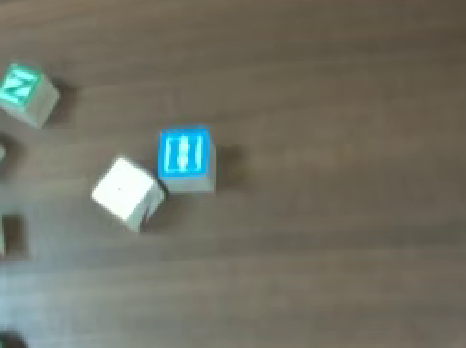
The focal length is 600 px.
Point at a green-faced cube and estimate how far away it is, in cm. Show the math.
Location: (26, 94)
Endpoints: (2, 81), (53, 107)
Span in the image = sqrt((53 - 2)**2 + (107 - 81)**2) = 57 px
Real span ~ 4.0 cm
Distance = focal length * real span / span in the image = 600 * 4.0 / 57 = 42.1 cm
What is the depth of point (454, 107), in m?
0.36
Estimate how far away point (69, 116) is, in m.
0.44
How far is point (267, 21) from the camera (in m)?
0.42
